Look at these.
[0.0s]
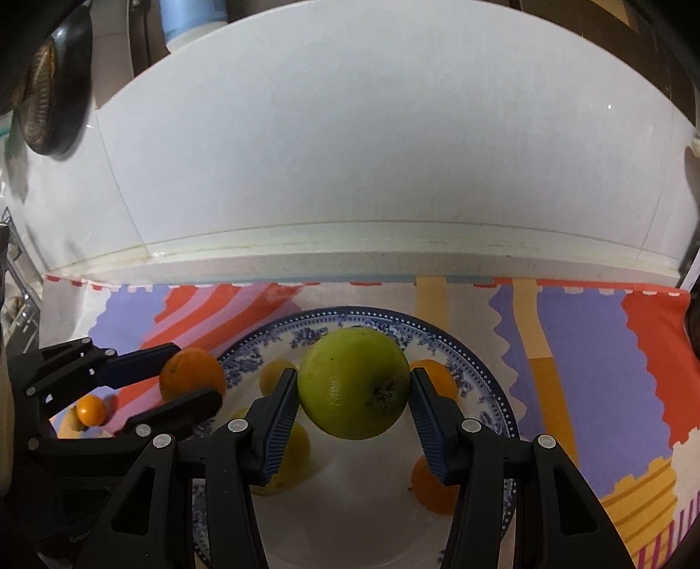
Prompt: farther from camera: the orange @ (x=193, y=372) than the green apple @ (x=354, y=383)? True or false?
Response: true

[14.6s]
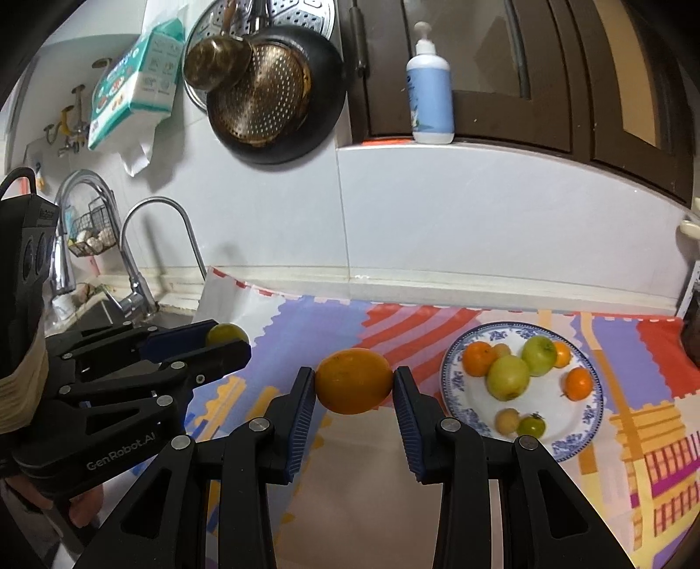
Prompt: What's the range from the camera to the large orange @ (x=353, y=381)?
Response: approx. 11 cm

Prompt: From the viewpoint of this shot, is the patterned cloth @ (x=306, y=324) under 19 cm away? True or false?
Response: false

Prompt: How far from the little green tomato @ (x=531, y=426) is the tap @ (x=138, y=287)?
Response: approx. 74 cm

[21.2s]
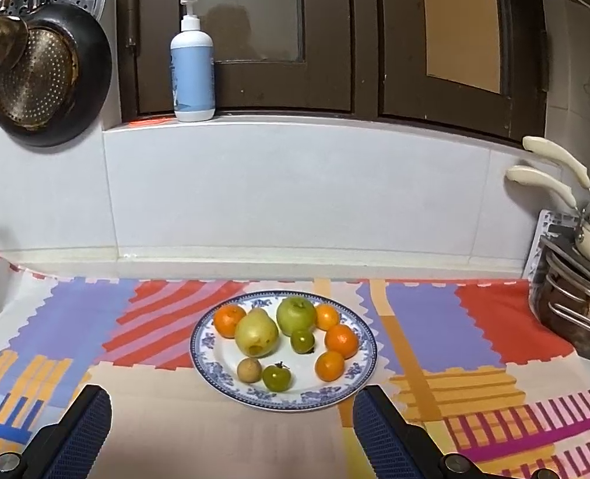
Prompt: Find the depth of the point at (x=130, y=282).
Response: approx. 52 cm

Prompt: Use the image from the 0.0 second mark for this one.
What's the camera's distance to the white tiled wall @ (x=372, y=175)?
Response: approx. 18 cm

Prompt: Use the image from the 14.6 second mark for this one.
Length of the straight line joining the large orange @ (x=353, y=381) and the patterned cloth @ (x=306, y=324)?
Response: approx. 31 cm

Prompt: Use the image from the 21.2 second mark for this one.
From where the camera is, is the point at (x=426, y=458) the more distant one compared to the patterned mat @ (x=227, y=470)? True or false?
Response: false

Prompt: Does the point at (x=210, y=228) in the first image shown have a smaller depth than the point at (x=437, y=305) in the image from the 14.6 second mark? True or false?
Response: true

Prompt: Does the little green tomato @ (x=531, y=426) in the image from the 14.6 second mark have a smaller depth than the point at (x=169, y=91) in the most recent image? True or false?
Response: true

